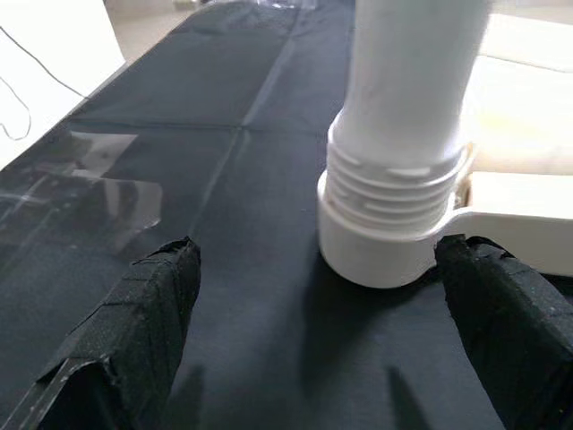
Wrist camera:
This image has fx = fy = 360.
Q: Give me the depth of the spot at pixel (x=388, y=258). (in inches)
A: Around 6 in.
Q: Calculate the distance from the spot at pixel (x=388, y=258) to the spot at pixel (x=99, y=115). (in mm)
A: Somewhere around 254 mm.
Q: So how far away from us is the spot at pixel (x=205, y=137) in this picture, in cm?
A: 25 cm or so.
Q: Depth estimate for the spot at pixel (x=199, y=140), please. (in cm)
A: 25 cm.
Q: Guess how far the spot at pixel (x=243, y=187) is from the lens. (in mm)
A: The camera is 212 mm from the spot at pixel (x=243, y=187).
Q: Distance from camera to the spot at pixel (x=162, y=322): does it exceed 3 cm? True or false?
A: true
